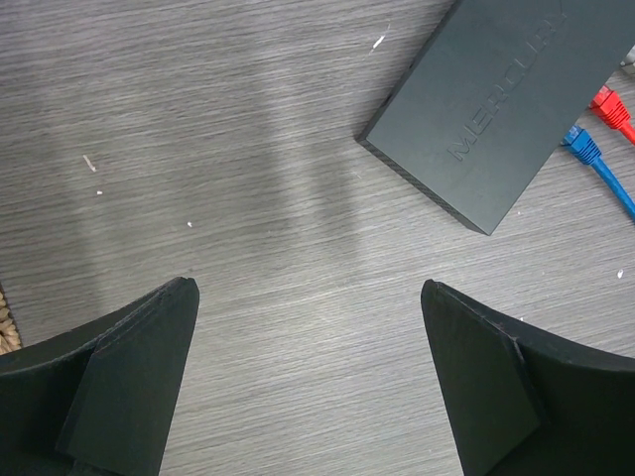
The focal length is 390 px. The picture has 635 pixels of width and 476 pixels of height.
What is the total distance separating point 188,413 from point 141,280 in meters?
0.10

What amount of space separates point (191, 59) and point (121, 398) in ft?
0.65

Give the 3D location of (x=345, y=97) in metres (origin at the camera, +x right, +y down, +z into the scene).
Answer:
(0.017, -0.087, 0.238)

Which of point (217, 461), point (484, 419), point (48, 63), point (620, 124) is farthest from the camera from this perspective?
point (217, 461)

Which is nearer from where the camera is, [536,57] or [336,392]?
[536,57]

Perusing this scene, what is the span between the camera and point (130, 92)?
22.4cm

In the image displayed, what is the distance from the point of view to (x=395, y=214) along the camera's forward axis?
0.26 meters

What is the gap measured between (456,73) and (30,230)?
267 mm

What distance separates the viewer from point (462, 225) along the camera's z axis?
26.1cm

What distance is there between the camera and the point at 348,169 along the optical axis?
0.807ft

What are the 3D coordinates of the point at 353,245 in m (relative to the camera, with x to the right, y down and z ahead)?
(0.023, 0.003, 0.255)

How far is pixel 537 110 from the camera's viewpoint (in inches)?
8.96

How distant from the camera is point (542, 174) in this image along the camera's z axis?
0.26 metres

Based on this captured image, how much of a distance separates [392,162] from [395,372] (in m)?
0.15

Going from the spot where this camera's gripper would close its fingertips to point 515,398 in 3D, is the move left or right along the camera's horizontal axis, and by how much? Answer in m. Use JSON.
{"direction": "right", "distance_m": 0.045}

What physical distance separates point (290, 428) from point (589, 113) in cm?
29.8

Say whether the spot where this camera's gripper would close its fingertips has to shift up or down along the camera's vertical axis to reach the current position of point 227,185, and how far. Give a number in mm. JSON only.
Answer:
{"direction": "up", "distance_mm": 52}

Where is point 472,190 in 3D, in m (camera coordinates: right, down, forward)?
(0.092, -0.029, 0.232)

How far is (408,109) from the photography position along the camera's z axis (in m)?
0.22

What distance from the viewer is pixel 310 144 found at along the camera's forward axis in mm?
241

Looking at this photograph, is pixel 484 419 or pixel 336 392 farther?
pixel 336 392

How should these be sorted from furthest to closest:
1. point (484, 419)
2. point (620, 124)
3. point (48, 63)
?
point (620, 124)
point (48, 63)
point (484, 419)

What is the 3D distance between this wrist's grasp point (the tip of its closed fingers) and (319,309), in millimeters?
115

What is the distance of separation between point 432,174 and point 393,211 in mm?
38

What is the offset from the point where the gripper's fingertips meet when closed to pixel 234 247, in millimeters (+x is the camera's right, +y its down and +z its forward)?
(-50, -14, 98)

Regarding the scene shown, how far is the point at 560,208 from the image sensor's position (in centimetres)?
26.7

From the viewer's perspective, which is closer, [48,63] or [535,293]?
[48,63]
